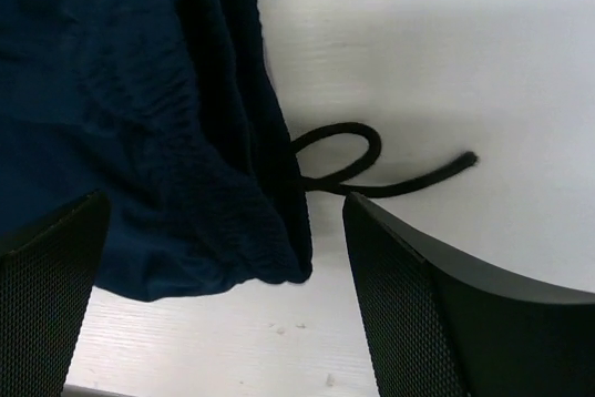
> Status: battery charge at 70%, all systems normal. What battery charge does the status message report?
70%
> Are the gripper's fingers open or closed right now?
Open
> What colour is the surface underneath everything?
White
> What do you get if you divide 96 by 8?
Dividing 96 by 8 gives 12.
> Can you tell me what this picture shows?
A piece of dark blue fabric with a gathered edge and a looped black cord lies on a pale surface, with dark gripper fingers at the bottom of the view.
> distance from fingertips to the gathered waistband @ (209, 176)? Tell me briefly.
Right now, the gathered waistband @ (209, 176) is 1.6 inches from the gripper tips.
